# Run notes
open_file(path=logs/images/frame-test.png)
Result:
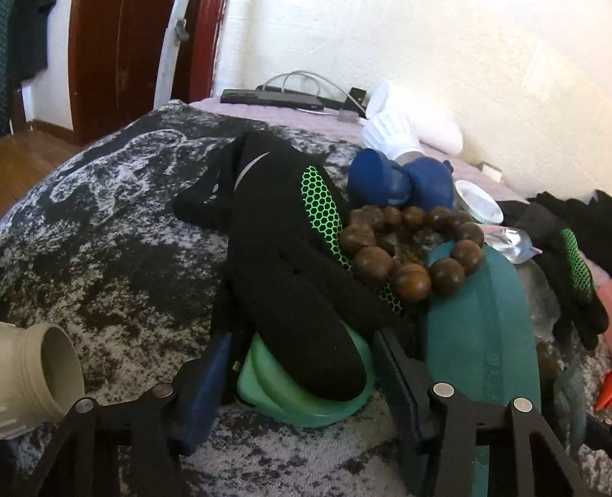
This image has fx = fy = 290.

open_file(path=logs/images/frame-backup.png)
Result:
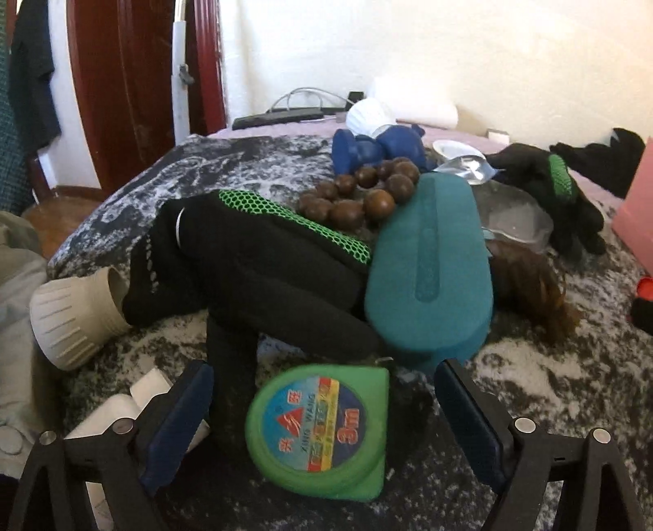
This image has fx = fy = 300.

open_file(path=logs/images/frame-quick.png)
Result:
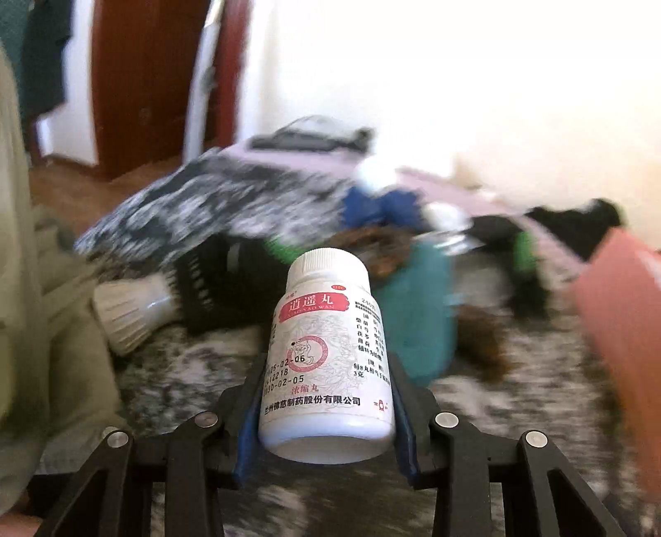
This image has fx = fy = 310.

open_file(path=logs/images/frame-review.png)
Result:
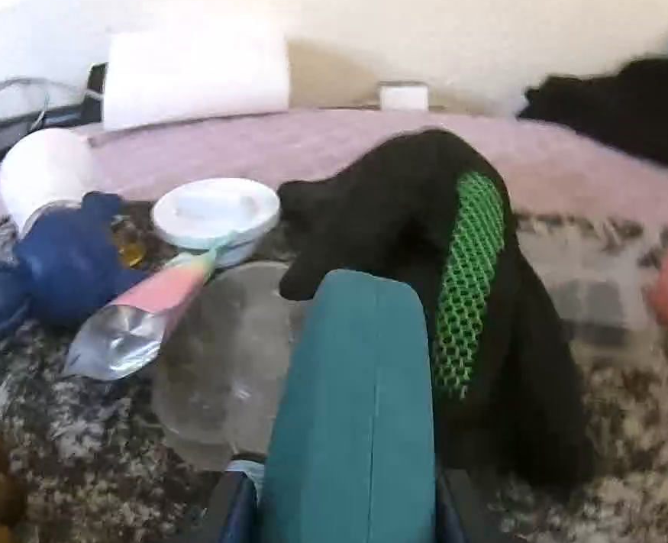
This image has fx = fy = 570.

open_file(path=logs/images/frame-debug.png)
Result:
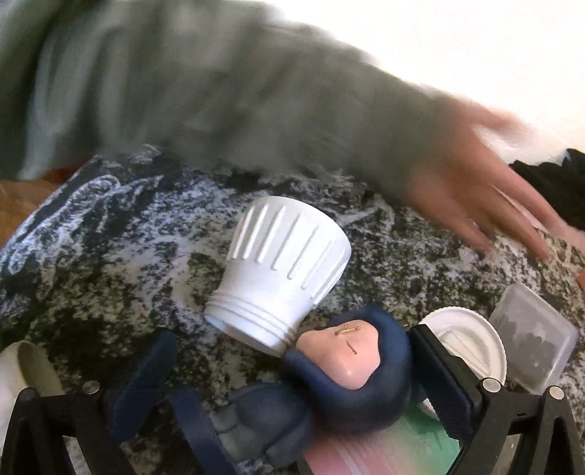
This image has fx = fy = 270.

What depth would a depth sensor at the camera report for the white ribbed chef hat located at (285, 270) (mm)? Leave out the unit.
114
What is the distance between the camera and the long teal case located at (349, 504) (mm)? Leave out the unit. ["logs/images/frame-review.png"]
89
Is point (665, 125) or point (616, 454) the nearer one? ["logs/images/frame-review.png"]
point (616, 454)
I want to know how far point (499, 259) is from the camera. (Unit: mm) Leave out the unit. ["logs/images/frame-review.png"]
199
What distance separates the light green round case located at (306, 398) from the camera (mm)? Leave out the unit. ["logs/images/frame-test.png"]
99
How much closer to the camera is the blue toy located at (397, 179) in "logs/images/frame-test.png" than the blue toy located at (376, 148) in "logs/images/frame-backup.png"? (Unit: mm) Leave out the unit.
67
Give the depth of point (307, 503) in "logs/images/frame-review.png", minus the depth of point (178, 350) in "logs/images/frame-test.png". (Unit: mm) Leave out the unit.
-32
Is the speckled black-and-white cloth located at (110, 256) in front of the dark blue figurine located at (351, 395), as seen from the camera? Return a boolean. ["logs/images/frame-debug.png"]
False
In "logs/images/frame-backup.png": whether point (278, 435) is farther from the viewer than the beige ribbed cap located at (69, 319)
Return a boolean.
False
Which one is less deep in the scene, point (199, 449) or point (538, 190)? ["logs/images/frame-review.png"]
point (199, 449)
